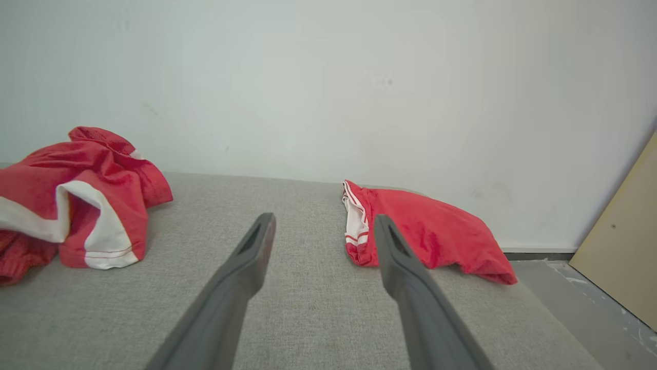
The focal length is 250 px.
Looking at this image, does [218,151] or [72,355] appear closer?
[72,355]

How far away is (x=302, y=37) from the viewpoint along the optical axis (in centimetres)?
53.1

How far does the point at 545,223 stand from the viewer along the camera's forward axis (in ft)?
2.79

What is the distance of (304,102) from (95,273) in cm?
48.2

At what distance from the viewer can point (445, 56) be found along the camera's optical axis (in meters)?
0.58

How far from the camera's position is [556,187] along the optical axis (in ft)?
2.56

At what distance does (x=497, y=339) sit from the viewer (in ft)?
0.76

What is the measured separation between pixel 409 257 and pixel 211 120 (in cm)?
60.3

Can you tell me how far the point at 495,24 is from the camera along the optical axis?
1.837 feet

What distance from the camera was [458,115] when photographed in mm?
643

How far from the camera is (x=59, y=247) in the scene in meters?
0.22

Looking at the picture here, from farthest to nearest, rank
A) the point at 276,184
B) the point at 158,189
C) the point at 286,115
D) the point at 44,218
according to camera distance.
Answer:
1. the point at 286,115
2. the point at 276,184
3. the point at 158,189
4. the point at 44,218

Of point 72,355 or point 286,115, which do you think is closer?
point 72,355

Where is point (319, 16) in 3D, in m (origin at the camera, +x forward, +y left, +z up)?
(0.518, 0.015, 0.348)

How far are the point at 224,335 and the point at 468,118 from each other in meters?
0.73

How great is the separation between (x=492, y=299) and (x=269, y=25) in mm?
595

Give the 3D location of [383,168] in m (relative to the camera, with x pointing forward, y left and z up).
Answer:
(0.680, -0.152, 0.041)
